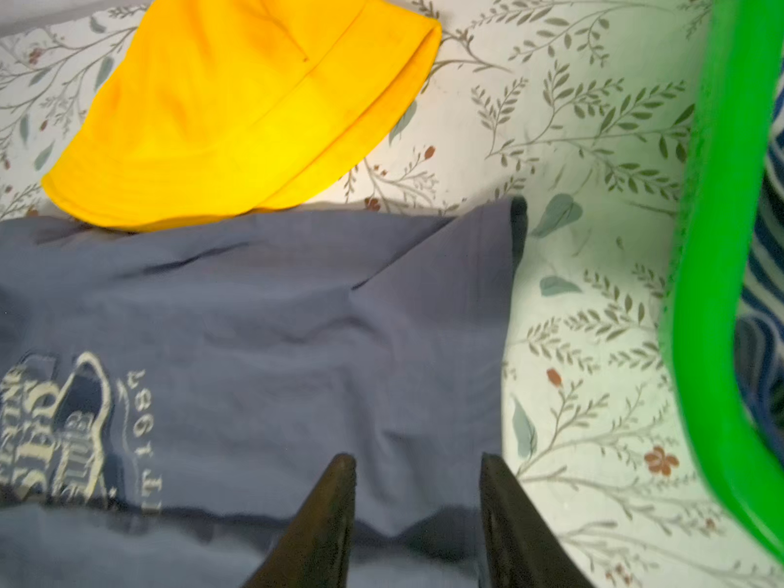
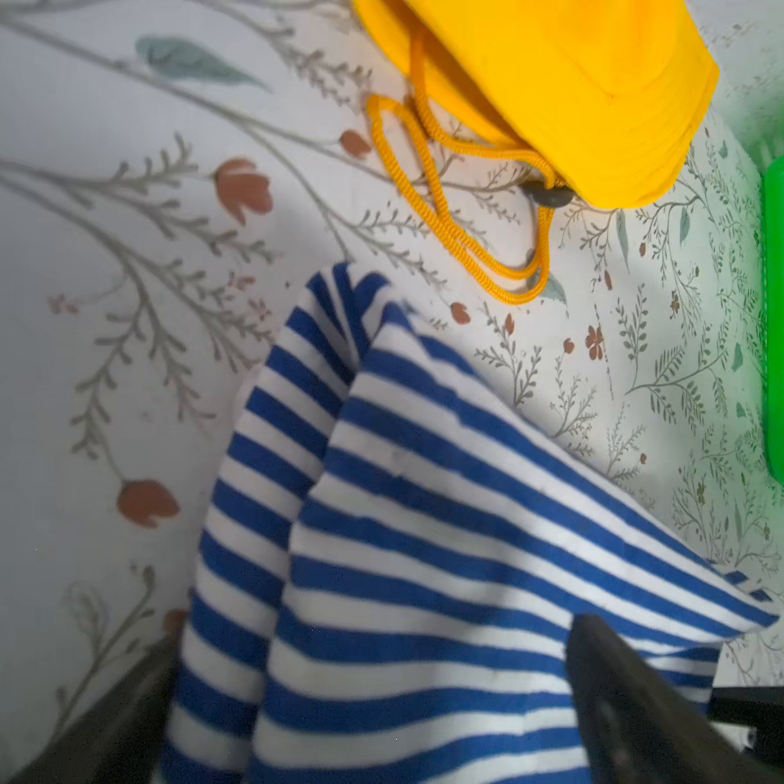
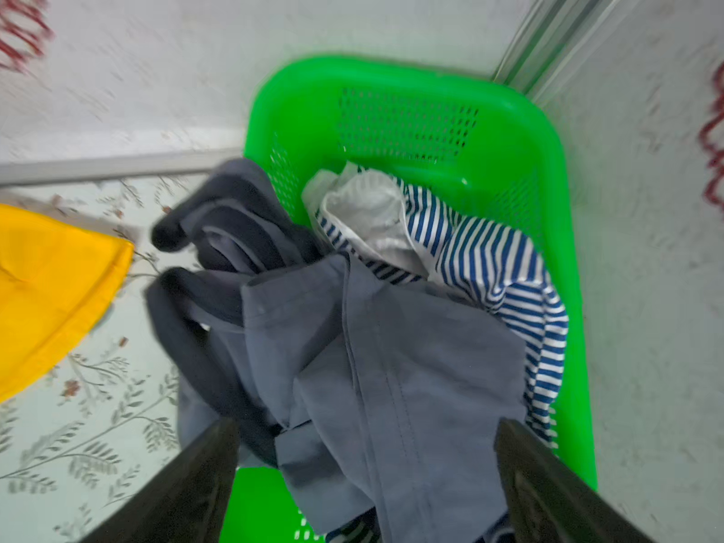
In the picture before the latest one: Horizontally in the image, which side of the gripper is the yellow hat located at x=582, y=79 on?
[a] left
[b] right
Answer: [b] right
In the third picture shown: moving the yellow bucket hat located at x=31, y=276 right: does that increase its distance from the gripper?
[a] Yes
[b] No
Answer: [b] No
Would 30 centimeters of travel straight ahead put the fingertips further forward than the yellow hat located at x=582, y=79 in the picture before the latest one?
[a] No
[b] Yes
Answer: [b] Yes
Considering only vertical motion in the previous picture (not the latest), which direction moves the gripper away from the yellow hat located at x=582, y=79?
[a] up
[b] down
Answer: [b] down
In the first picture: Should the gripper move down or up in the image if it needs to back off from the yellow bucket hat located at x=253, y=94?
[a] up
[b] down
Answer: [b] down
